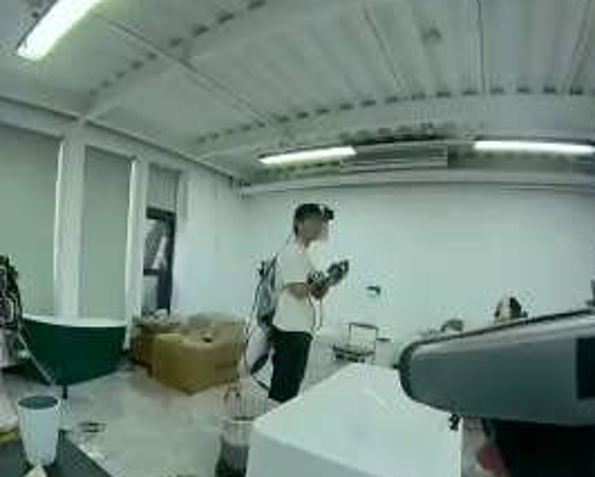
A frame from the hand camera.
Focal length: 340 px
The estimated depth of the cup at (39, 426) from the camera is 0.39 m.
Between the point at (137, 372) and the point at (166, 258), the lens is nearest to the point at (137, 372).
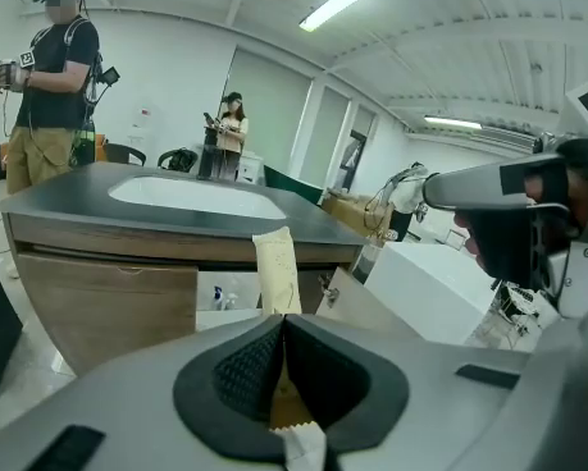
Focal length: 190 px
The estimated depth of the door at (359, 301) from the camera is 0.45 m.
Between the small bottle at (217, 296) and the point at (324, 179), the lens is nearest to the small bottle at (217, 296).
